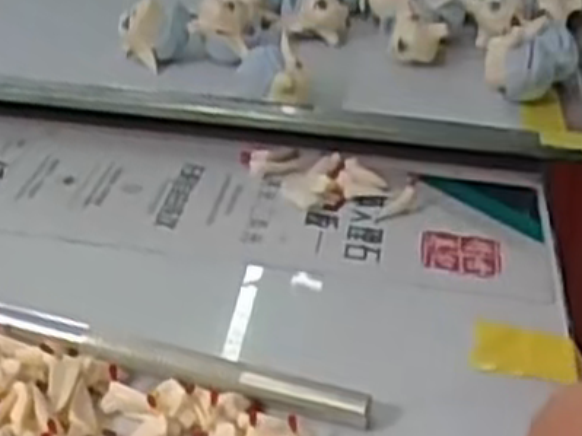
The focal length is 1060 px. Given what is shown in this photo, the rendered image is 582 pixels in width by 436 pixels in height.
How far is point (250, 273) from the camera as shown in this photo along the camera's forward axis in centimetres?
29.8

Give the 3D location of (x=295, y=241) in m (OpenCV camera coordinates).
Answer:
(0.001, 0.007, 0.311)

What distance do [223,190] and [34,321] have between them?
9.9cm

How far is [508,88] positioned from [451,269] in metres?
0.122

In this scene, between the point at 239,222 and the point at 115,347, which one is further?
the point at 239,222

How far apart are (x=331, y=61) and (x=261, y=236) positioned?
14.3 centimetres

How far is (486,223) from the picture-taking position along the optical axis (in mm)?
328

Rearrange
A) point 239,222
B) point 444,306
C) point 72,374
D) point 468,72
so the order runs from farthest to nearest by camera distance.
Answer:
point 468,72, point 239,222, point 444,306, point 72,374

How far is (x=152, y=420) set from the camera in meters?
0.233

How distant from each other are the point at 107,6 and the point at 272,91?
189 mm

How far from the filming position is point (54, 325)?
0.255 m

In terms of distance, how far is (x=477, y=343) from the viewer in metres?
0.275

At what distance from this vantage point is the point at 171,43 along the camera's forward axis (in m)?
0.408

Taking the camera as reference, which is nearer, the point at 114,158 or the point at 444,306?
the point at 444,306

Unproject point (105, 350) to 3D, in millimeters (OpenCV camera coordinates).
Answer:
(-44, 32, 250)

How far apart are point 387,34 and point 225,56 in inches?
2.67

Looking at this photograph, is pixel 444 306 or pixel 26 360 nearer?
pixel 26 360

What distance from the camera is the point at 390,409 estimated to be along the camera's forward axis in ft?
0.814

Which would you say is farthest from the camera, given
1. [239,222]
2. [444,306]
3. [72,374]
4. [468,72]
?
[468,72]

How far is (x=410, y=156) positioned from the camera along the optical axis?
352 millimetres

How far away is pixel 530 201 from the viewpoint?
0.347 meters

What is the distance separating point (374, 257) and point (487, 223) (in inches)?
1.65

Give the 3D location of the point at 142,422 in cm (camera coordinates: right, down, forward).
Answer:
(-3.3, 4.5, 23.5)
